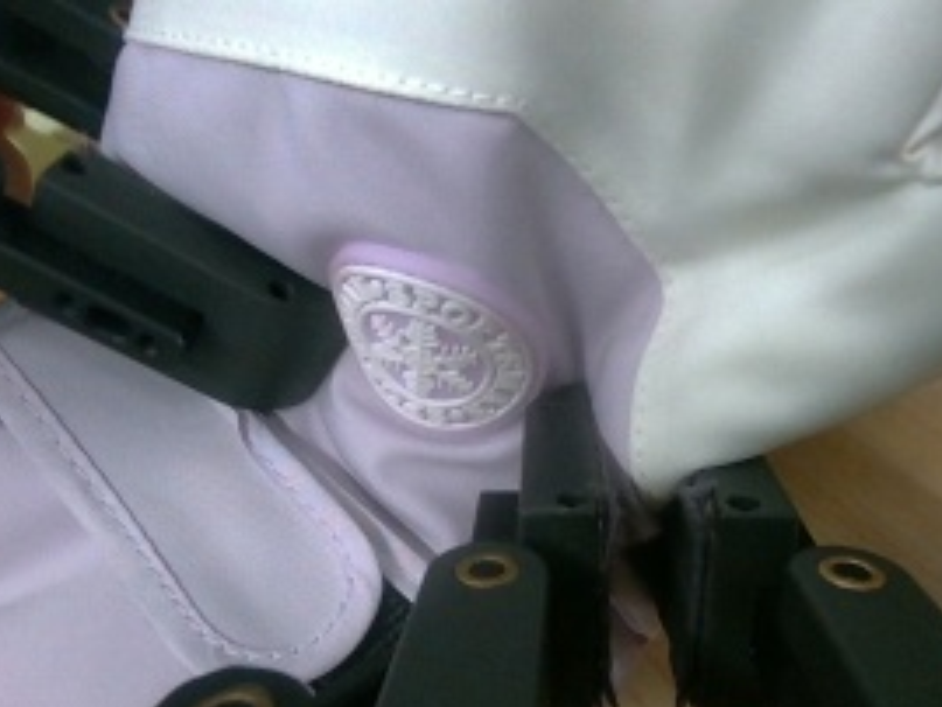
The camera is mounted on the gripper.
Question: If I tell someone standing where the camera is to look left of the round embossed badge to find the glove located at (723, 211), is that correct advice?
Answer: no

Question: If this image loads line by line from the top down, which of the glove or the round embossed badge appears on screen first?
Answer: the glove

Question: Rotate this picture by 180°. Which side is the round embossed badge on relative to the glove, left or right?
Answer: right

